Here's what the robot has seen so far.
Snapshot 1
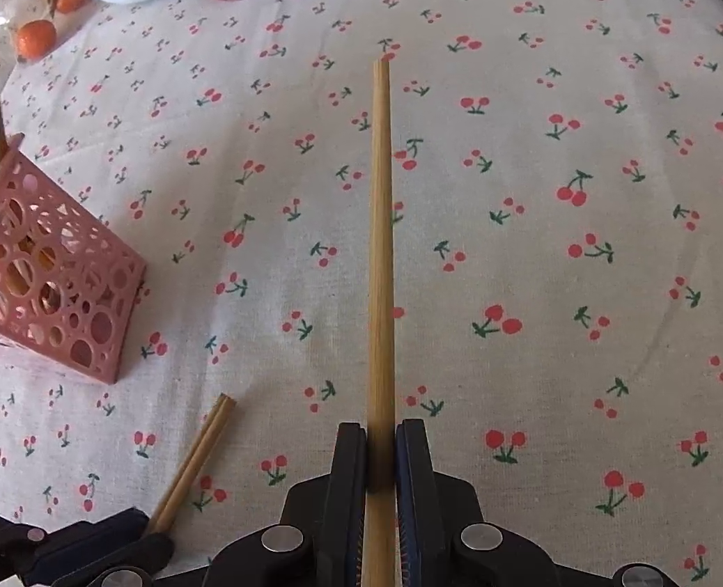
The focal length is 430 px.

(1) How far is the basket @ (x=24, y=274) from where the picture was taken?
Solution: 17.4 centimeters
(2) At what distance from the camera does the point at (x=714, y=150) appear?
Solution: 18.1 centimeters
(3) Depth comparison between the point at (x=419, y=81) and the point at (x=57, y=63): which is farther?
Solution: The point at (x=57, y=63)
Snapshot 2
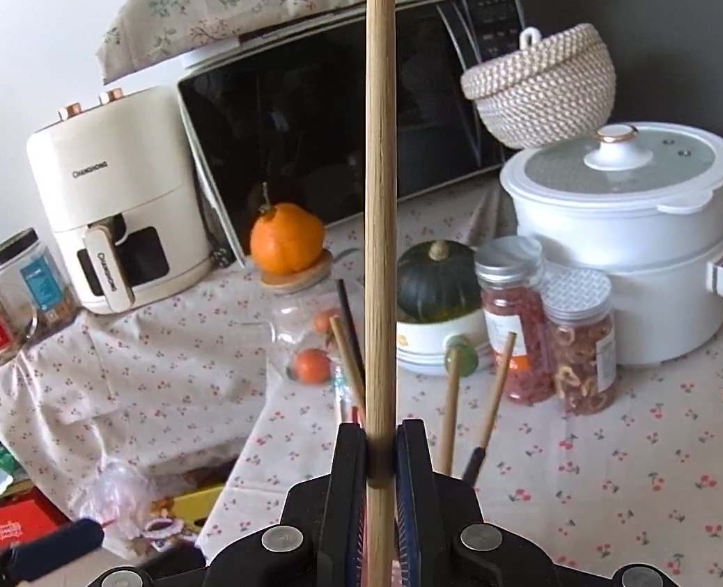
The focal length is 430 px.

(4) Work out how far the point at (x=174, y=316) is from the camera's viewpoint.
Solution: 70.6 centimeters
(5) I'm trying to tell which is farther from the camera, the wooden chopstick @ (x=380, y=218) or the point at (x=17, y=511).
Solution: The point at (x=17, y=511)
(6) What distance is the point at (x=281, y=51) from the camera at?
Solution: 55.9 centimeters
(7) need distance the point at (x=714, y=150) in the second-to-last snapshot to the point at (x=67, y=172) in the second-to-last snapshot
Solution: 37.4 centimeters
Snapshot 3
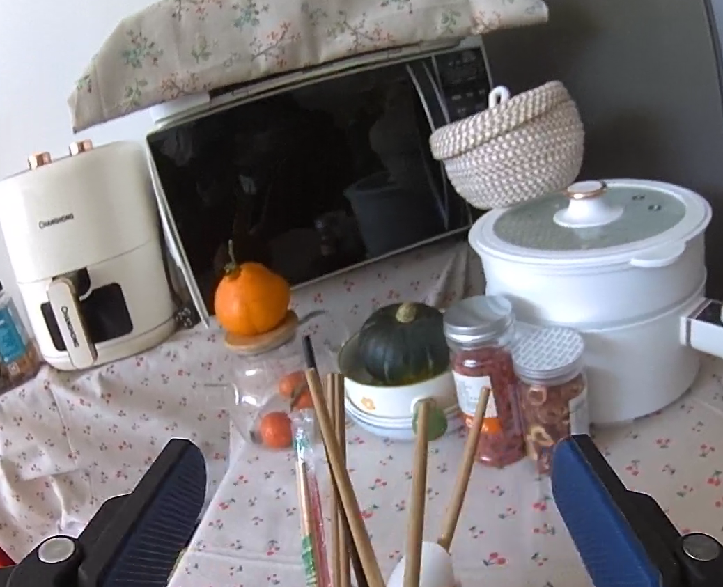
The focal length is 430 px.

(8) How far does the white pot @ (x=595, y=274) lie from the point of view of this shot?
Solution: 36.8 centimeters
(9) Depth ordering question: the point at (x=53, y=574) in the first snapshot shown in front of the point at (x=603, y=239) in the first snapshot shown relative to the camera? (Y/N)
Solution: Y
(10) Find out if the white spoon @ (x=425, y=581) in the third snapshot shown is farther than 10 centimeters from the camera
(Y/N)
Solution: Y
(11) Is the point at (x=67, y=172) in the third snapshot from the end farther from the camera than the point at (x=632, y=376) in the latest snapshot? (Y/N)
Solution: N
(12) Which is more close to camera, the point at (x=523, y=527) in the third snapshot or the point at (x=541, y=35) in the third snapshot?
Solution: The point at (x=523, y=527) in the third snapshot
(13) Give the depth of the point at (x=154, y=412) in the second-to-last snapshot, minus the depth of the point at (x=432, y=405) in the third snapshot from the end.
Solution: 54.6 centimeters
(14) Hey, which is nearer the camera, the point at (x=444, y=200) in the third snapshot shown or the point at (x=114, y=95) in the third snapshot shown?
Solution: The point at (x=114, y=95) in the third snapshot shown
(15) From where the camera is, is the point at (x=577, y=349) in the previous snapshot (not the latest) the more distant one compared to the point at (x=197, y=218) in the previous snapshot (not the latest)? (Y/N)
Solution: N
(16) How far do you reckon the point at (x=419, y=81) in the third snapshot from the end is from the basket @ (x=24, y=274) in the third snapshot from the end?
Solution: 20.2 centimeters
